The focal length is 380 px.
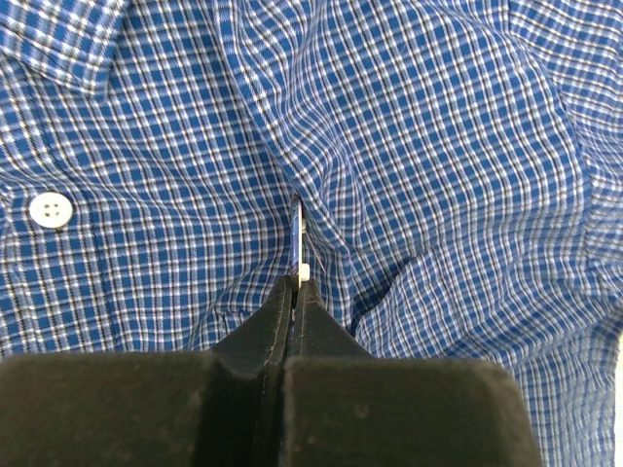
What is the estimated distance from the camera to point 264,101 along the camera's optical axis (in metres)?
0.137

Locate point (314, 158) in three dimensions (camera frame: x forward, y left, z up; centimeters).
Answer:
(14.4, 0.0, 3.0)

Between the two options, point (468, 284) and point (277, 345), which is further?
point (468, 284)

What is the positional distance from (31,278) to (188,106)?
0.084 meters

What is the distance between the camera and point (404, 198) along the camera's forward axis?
0.160 metres

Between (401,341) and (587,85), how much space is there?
14.4cm

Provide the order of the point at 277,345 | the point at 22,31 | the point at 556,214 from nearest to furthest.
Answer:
the point at 277,345 → the point at 22,31 → the point at 556,214

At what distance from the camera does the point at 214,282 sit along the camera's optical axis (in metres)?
0.153

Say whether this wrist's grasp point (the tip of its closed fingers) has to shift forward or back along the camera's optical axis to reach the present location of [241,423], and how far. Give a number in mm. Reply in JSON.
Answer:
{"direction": "back", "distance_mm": 97}

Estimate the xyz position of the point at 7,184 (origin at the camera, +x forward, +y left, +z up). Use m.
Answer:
(0.131, 0.107, 0.019)

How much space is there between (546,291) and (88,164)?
217 millimetres

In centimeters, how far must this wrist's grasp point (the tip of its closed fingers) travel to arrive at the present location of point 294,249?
1.4

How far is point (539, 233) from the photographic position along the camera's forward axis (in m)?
0.180

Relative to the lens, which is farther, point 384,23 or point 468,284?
point 468,284

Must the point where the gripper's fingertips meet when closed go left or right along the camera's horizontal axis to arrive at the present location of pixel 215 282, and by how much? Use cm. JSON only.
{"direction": "left", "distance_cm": 3.3}

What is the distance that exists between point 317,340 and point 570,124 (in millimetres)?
155

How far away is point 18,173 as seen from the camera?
0.429 ft

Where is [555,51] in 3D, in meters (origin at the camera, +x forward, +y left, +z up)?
(0.163, -0.104, 0.081)

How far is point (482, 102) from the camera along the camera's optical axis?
6.25 inches

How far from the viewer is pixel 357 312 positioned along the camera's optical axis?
0.557ft

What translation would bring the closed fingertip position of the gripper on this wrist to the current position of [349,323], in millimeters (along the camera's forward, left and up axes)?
(13, -22, -18)

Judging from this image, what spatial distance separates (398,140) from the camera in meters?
0.156

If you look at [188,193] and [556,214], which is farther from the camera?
[556,214]

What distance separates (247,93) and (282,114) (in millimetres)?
14

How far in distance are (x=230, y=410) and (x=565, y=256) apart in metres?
0.198

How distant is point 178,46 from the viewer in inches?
5.18

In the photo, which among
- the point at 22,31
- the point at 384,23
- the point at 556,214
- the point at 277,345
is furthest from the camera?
the point at 556,214
